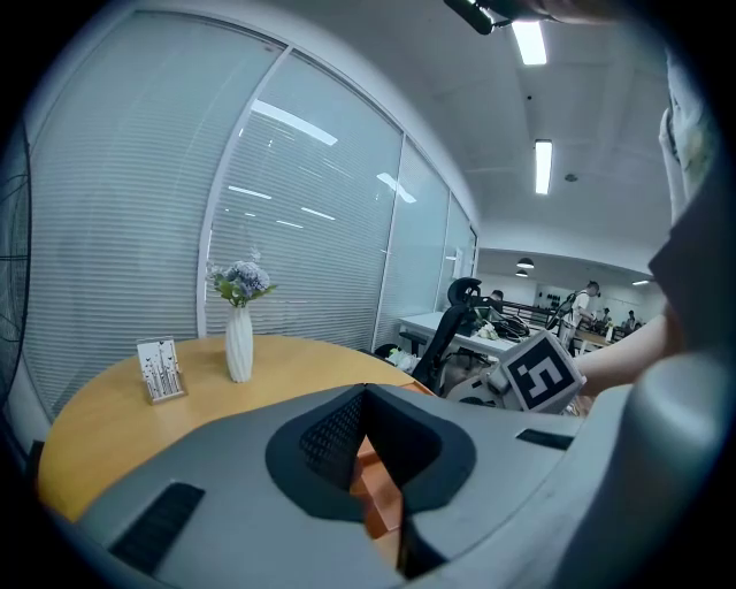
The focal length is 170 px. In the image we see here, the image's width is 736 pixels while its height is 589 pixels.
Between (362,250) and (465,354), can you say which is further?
(465,354)

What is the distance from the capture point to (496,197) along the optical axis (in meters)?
3.293

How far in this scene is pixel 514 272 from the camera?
12.516 feet

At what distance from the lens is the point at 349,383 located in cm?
51.1

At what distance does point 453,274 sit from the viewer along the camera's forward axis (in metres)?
2.578

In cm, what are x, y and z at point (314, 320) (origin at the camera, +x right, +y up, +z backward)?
(-32.5, -15.0, -100.1)

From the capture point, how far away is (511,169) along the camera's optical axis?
7.449 ft

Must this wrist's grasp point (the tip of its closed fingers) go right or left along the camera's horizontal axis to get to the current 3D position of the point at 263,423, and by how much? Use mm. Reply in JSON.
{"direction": "left", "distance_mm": 50}

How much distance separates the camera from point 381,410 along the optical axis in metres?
0.081

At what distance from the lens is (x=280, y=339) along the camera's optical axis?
741mm

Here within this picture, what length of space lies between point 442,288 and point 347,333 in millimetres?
1629

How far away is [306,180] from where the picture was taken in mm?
793

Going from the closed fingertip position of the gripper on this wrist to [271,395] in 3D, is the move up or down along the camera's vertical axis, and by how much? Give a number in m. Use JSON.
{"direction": "down", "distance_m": 0.211}

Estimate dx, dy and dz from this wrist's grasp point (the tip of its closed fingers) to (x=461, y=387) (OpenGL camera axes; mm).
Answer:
(119, -73, -95)

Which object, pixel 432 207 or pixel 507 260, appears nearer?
pixel 432 207

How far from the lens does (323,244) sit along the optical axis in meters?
0.952

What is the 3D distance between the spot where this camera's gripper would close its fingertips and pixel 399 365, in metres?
1.189

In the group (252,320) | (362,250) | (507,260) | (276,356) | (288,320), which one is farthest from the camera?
(507,260)

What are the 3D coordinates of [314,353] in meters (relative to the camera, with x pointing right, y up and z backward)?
(-0.225, -0.241, -0.676)

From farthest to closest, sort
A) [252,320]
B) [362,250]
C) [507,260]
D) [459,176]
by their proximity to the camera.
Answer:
[507,260] > [459,176] > [362,250] > [252,320]

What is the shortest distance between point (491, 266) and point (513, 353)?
5191 mm

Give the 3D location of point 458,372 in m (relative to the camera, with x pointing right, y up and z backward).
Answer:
(1.273, -1.101, -2.201)

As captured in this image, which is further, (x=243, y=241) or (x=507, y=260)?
(x=507, y=260)

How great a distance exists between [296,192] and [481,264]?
496.7cm

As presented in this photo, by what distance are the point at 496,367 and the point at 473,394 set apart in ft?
0.176

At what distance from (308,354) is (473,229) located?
3872 mm

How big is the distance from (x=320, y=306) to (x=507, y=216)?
4613 mm
